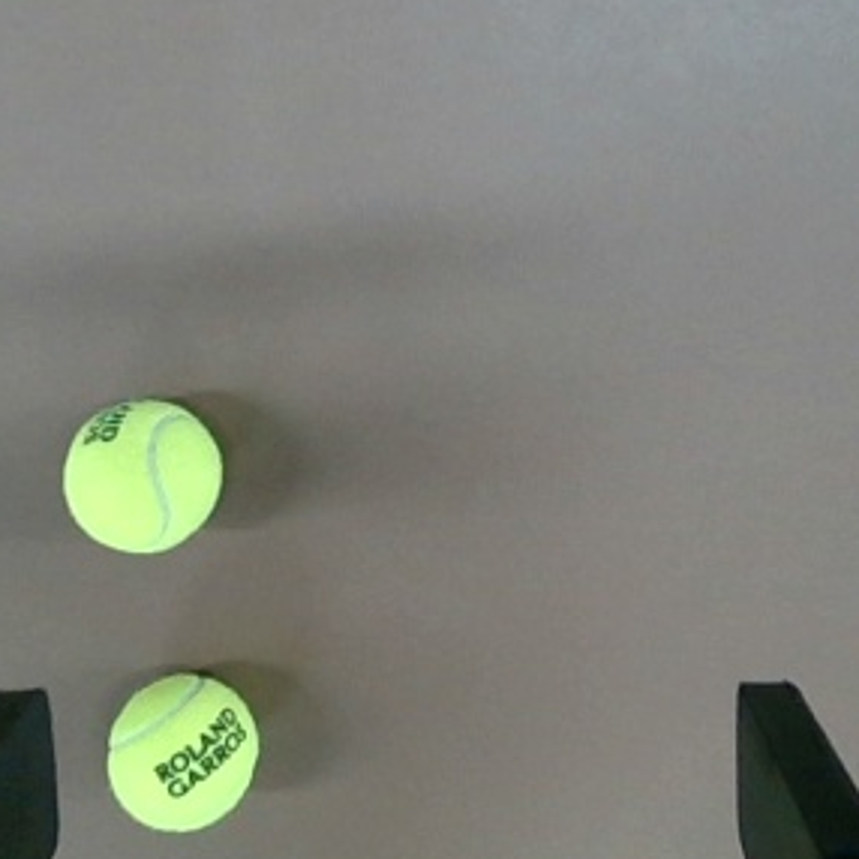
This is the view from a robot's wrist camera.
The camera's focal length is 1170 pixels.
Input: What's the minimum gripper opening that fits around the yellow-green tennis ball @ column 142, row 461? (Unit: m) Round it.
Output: 0.07 m.
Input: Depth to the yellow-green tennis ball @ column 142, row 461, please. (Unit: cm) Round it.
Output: 49 cm.
